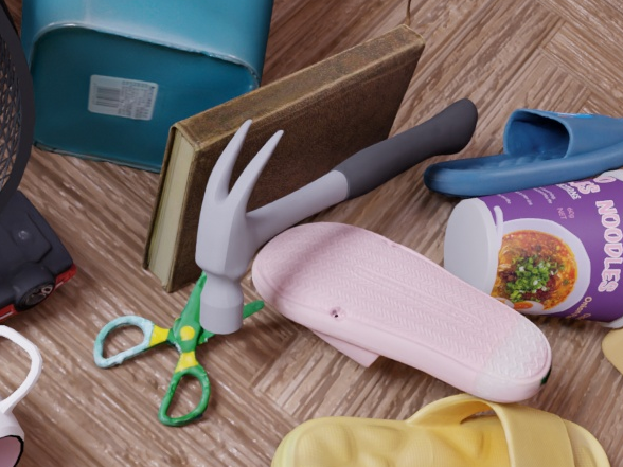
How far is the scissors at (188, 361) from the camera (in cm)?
66.4
